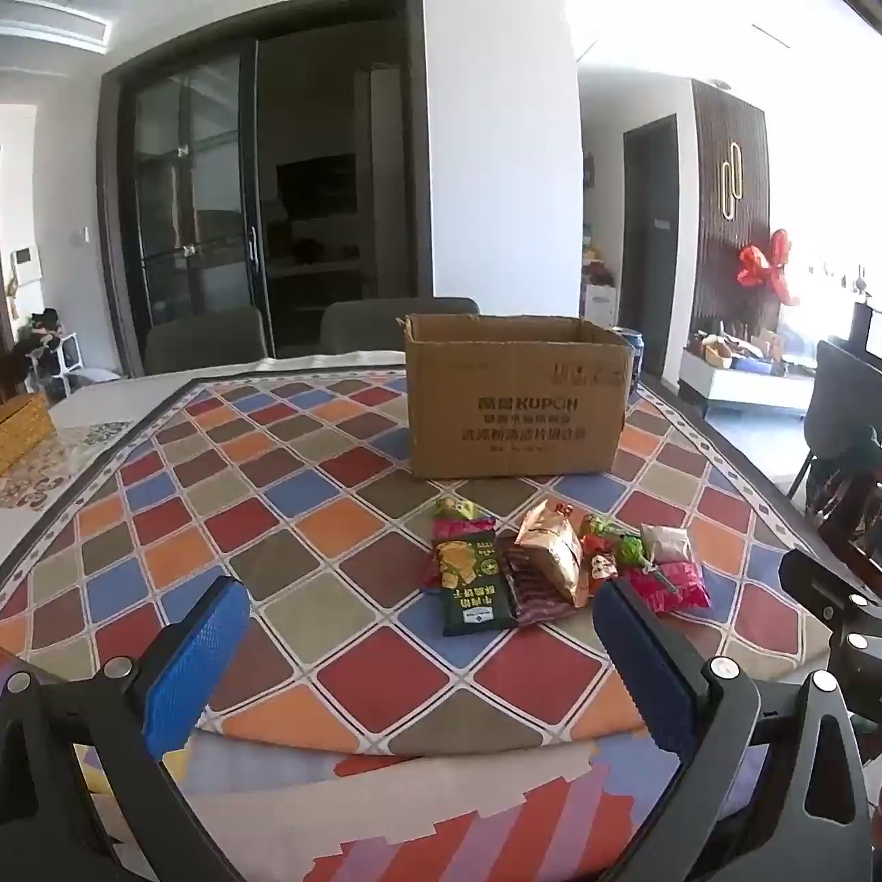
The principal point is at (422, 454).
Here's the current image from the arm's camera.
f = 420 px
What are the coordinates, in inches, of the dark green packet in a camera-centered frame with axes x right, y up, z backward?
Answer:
1.6, -3.8, -11.3
